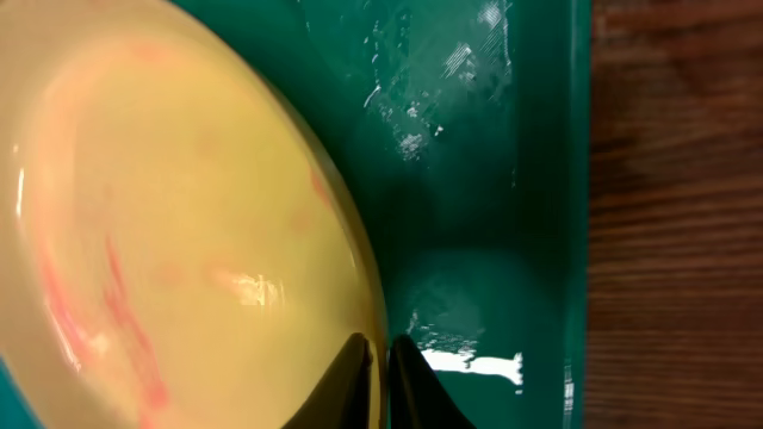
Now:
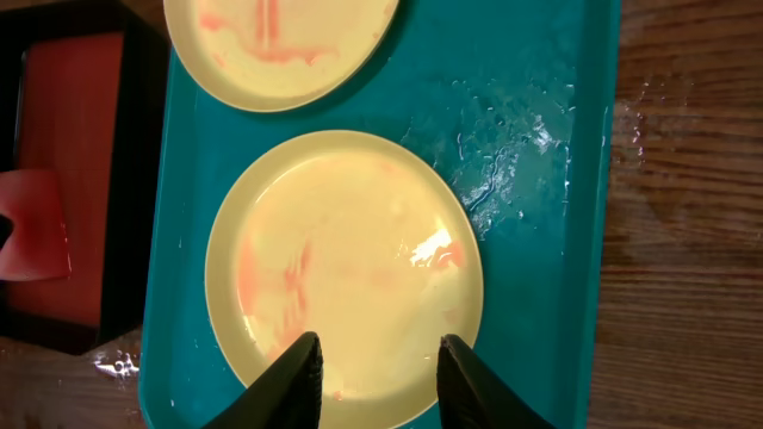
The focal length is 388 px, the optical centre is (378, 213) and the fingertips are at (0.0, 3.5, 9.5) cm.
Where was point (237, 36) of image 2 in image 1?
out of view
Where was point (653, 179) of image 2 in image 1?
[681, 11]
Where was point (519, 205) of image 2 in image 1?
[432, 113]
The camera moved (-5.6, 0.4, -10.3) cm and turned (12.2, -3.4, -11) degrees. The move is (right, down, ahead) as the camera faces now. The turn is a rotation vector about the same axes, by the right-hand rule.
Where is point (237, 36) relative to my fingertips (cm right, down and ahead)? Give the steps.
Match in image 1: out of view, so can't triangulate
Estimated depth ≈ 28.0 cm
Right of the camera = (x − centre x) × depth / focal length = (237 − 378) × 28.0 / 388 = -10.2 cm
Down from the camera = (y − centre y) × depth / focal length = (36 − 213) × 28.0 / 388 = -12.8 cm
Offset = (right, down, depth) − fingertips = (-10.2, -12.8, 28.0) − (0.0, 3.5, 9.5) = (-10.2, -16.3, 18.5) cm
Would the fingertips close on that exact spot? no
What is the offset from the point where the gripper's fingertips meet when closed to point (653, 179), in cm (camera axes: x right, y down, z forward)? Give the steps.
Match in image 1: (681, 11)
Lens distortion: small
Corrected for the turn = (681, 11) rotated by (-12.2, 3.4, 11) degrees = (722, 159)
Shift in x = 722 − 653 = 69 px
Pixels from centre = 722 − 378 = 344 px
Depth = (focal length × move right − pixels from centre × move ahead) / shift = (388 × (-5.6) − 344 × (-10.3)) / 69 = (-2172.8 − (-3543.2)) / 69 = 1370.4 / 69 = 19.9 cm
Right of the camera ≈ 14.3 cm
Down from the camera ≈ -1.8 cm
Offset = (right, down, depth) − fingertips = (14.3, -1.8, 19.9) − (0.0, 3.5, 9.5) = (14.3, -5.3, 10.4) cm
Would the fingertips close on that exact spot? no
